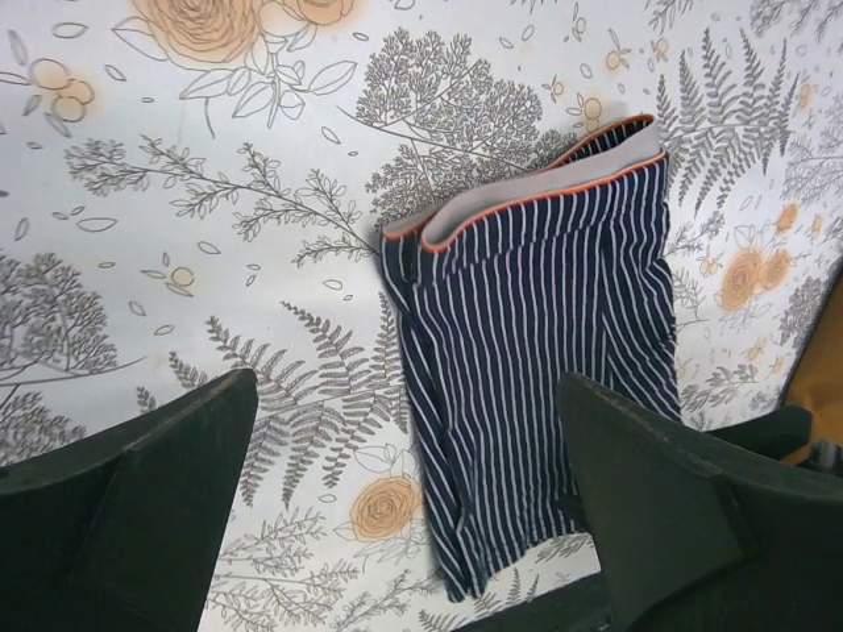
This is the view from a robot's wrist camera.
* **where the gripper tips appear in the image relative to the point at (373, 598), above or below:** above
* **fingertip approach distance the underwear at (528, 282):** 9.7 cm
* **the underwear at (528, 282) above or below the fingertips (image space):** above
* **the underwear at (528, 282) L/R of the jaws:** right
